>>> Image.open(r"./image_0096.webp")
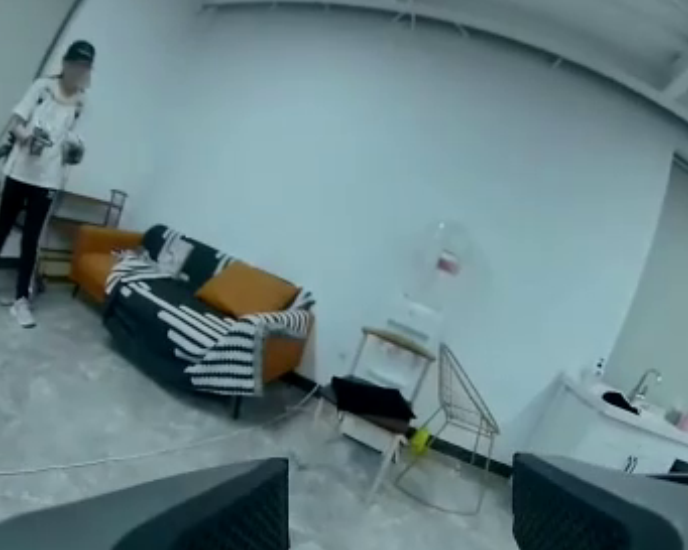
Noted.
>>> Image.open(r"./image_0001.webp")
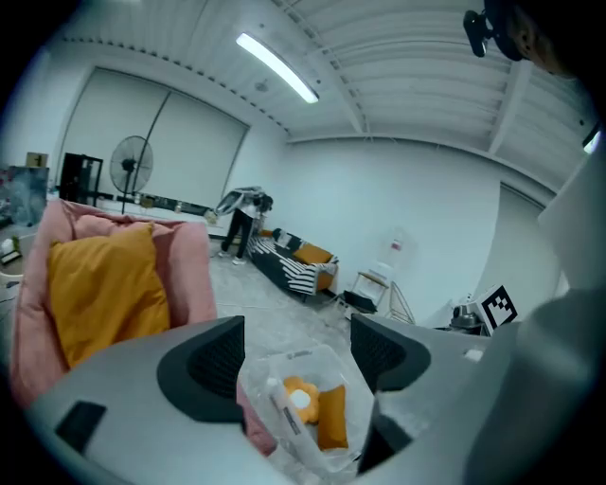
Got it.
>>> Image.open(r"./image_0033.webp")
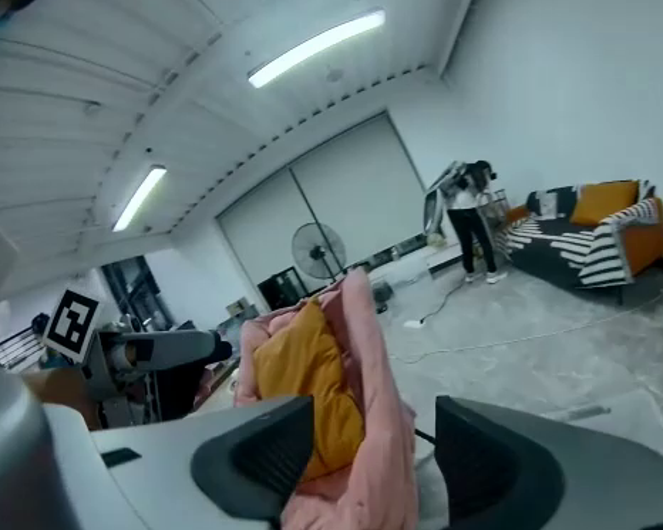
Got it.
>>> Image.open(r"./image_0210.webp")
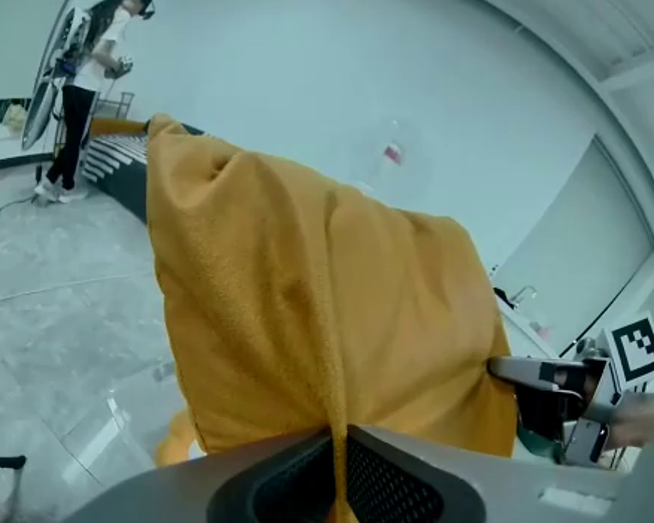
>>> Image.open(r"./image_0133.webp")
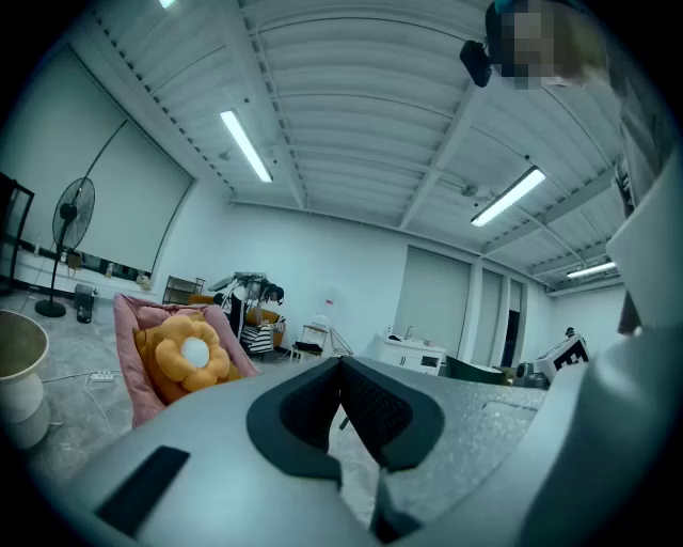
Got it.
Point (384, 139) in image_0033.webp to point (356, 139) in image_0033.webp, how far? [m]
About 0.43 metres.
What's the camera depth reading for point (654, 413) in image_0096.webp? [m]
It's about 1.16 metres away.
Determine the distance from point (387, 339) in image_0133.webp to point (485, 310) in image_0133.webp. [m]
I get 2.55 metres.
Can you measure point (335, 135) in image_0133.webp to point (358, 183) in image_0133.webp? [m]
They're about 0.84 metres apart.
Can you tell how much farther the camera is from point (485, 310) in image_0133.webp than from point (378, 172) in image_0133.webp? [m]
It's 0.81 metres deeper.
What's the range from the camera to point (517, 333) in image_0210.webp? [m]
I'd say 1.17 metres.
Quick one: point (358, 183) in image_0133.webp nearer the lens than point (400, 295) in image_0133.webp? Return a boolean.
true
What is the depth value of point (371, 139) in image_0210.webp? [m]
About 1.53 metres.
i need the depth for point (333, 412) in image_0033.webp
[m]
Maybe 0.49 metres.
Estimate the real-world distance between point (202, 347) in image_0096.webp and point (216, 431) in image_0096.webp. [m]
Around 0.41 metres, point to point.
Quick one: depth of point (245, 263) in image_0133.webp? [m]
It's about 2.97 metres away.
